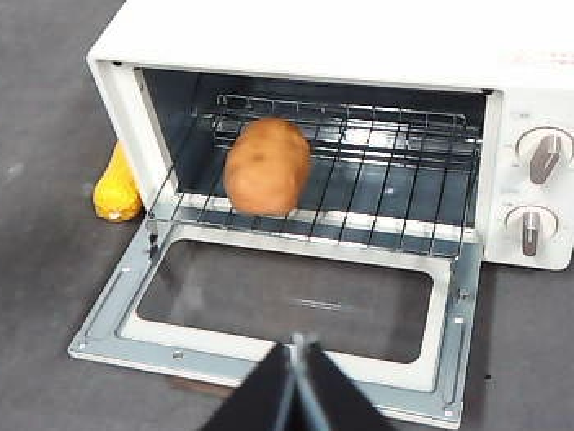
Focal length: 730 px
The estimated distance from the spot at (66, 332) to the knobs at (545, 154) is 40.4cm.
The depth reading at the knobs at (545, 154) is 47.8cm.
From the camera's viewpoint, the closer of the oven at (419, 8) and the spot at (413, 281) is the oven at (419, 8).
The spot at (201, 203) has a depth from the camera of 63.6cm.
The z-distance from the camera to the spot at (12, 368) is 59.9cm.
